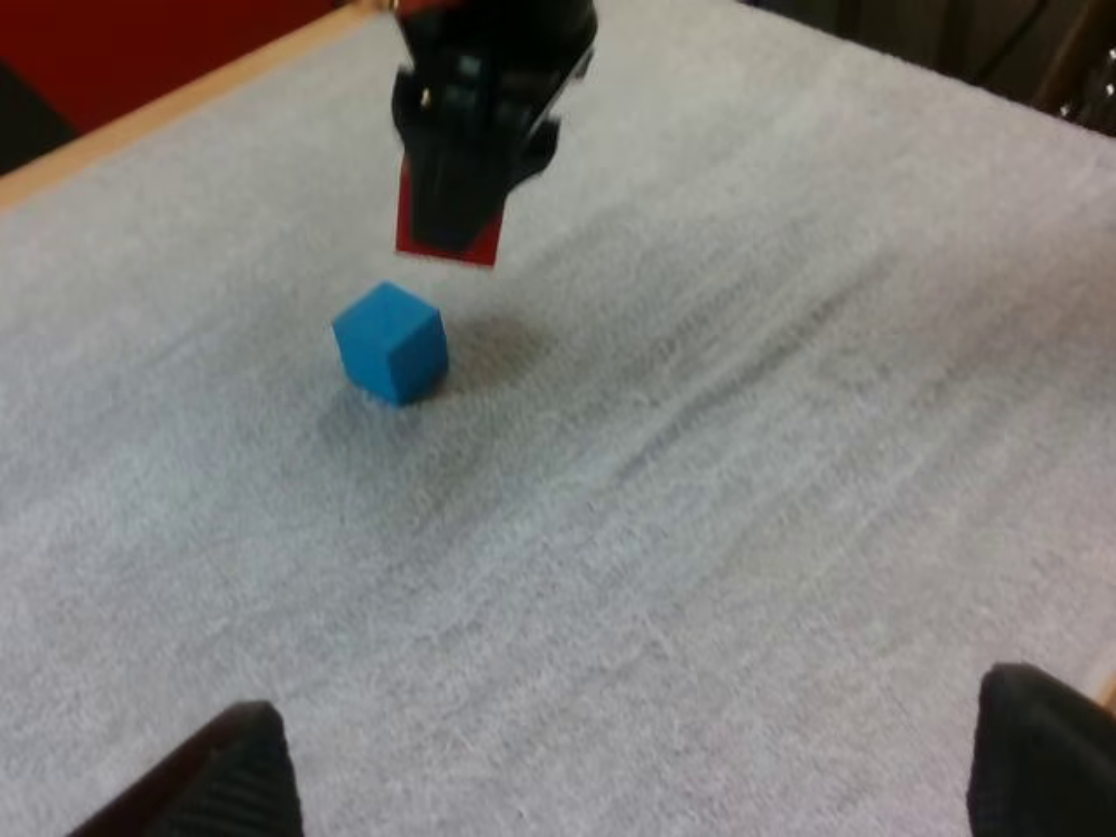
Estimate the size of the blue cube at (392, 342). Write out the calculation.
Physical size ≈ 5.9 cm
Edge pixels: (360, 299), (429, 392)
Size in pixels = √((429 − 360)² + (392 − 299)²) = 116 px
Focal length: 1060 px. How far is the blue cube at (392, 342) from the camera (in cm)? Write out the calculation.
Distance = focal length × physical size / size in pixels = 1060 × 5.9 / 116 = 53.9 cm
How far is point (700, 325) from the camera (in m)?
0.579
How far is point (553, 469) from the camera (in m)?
0.517
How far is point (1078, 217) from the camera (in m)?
0.623
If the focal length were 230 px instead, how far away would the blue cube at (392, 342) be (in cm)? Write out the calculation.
Distance = focal length × physical size / size in pixels = 230 × 5.9 / 116 = 11.7 cm
